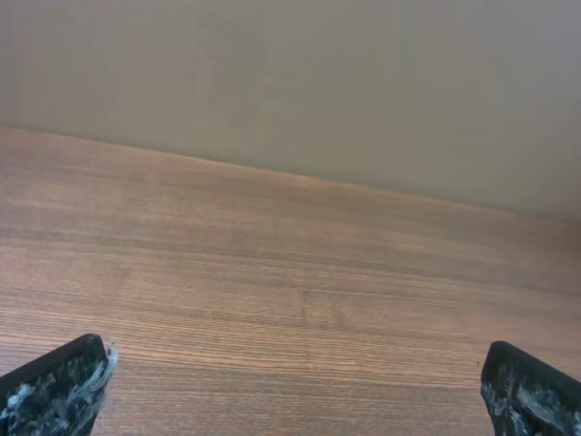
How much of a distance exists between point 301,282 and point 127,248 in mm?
176

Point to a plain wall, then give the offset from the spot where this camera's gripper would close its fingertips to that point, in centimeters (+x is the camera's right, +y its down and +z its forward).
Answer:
[300,84], offset (1.4, -22.9, 47.9)

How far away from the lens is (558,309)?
1.491 feet

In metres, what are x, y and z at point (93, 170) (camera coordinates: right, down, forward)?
(-0.252, -0.061, 0.510)

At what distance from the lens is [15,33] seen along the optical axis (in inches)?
20.46

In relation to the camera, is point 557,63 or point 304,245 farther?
point 557,63

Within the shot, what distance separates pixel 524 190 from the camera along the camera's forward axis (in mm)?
686

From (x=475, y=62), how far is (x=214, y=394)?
0.56m

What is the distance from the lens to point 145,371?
11.01 inches

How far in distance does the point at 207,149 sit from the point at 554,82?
0.55m

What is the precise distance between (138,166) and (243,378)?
35.9 centimetres

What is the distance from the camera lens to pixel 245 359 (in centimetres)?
30.6

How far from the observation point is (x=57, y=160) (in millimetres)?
512

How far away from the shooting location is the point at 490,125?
2.034 ft

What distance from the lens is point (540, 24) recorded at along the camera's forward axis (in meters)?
0.54

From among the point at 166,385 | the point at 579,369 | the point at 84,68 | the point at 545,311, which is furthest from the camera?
the point at 84,68

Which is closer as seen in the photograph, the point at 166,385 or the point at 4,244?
the point at 166,385

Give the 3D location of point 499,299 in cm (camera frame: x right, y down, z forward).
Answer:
(24.2, 9.5, 44.6)
